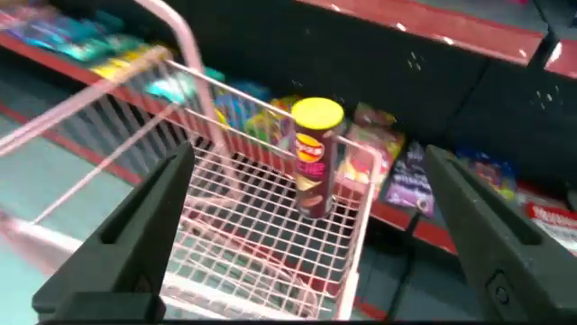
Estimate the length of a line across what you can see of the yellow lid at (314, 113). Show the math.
Actual size ≈ 7.2 cm
Opposite edges: (291, 113), (343, 113)
Apparent size = 343 − 291 = 52 px
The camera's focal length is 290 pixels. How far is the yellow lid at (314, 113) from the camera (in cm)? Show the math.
Depth = focal length × actual size / apparent size = 290 × 7.2 / 52 = 40.2 cm
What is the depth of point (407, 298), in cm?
94.4
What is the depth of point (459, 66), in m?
0.700
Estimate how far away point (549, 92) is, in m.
0.656
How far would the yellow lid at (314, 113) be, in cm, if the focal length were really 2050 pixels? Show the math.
Depth = focal length × actual size / apparent size = 2050 × 7.2 / 52 = 283.8 cm
